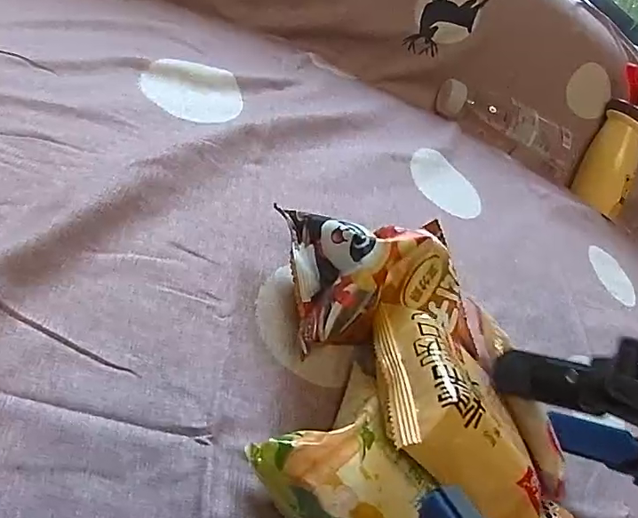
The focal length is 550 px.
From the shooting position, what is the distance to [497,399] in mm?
199

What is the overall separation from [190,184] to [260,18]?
0.303 meters

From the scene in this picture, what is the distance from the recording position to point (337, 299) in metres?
0.212

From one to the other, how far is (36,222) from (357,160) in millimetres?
215

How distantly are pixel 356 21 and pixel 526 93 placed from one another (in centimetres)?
20.1

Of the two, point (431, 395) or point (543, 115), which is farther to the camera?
point (543, 115)

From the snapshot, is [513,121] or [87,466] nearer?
[87,466]

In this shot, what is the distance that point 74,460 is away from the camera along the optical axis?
152 millimetres

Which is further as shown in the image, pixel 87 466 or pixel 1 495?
pixel 87 466

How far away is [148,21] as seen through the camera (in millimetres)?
379

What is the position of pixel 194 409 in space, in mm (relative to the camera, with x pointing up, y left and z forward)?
(-54, 45, 188)

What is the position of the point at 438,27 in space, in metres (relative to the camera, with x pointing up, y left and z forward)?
(0.240, -0.131, 0.521)

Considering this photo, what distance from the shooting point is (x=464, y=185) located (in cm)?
41.8

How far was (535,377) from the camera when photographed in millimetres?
200

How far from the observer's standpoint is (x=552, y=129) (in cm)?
55.9

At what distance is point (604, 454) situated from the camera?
9.12 inches

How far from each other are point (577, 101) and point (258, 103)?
418 mm

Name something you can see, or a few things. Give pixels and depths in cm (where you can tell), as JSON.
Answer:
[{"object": "pink polka-dot bed cover", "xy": [35, 258], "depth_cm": 19.3}, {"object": "yellow bottle", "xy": [611, 151], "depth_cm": 56.8}, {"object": "clear bottle", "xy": [506, 115]}]
